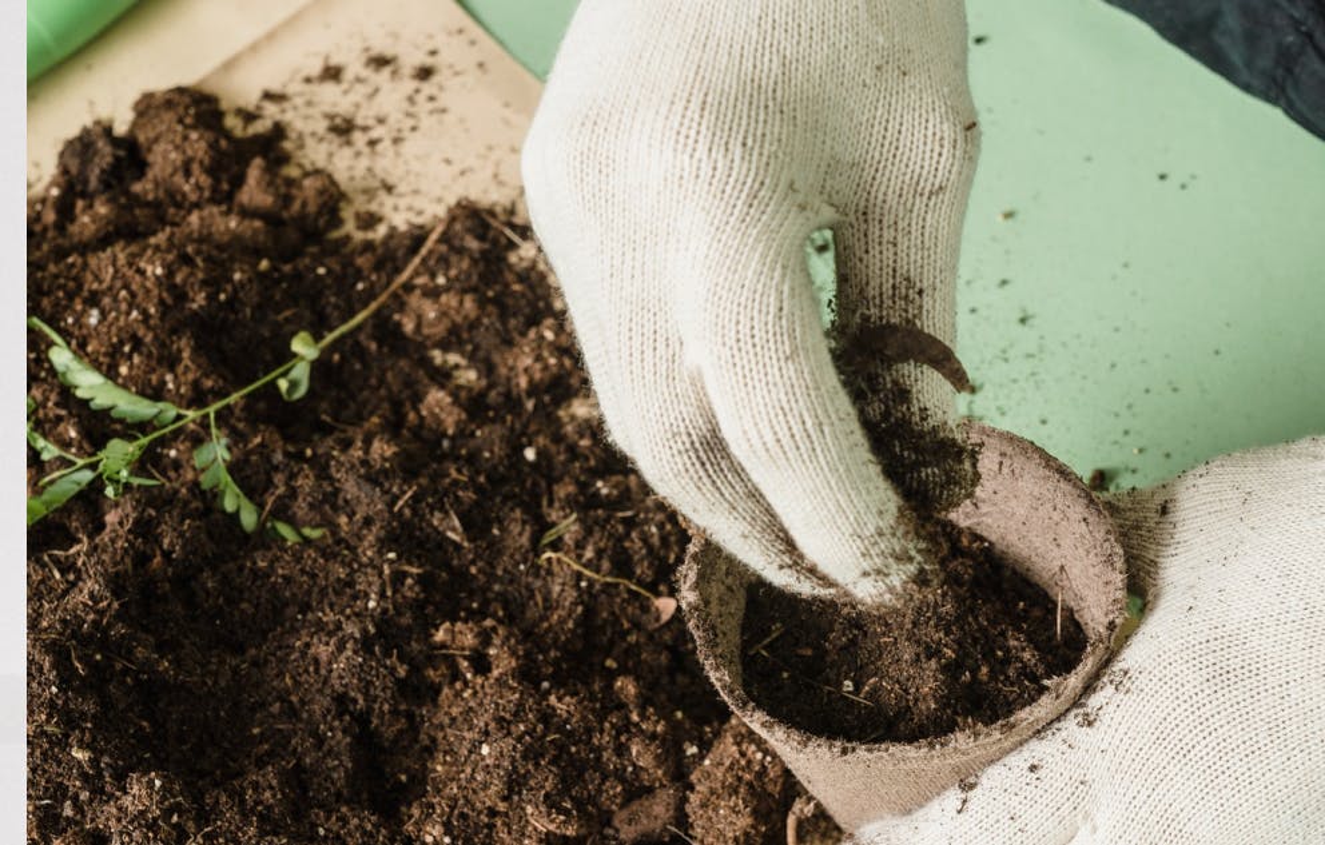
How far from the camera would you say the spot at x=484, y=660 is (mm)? Looks like 390 millimeters.
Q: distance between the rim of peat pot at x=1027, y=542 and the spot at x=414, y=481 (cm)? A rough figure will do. ~13 centimeters
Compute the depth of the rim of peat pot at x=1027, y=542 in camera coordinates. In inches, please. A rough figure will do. About 14 inches from the camera.
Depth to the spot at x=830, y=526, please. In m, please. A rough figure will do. It's about 0.31 meters away.
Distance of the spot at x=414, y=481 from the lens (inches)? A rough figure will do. I'd say 16 inches.
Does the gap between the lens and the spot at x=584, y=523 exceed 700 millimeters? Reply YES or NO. NO.
